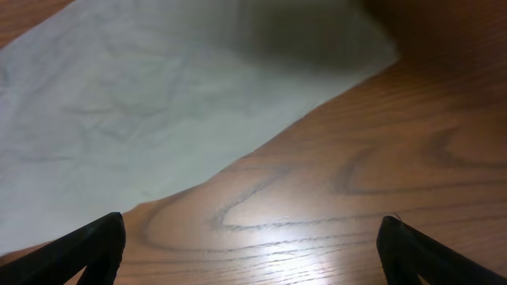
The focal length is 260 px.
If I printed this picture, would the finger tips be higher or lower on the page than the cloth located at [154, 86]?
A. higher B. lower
B

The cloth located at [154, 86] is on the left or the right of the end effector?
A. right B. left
B

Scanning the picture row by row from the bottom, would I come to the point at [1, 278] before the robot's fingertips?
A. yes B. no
A

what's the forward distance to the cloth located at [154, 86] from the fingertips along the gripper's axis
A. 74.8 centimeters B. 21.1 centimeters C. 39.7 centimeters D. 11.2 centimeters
B

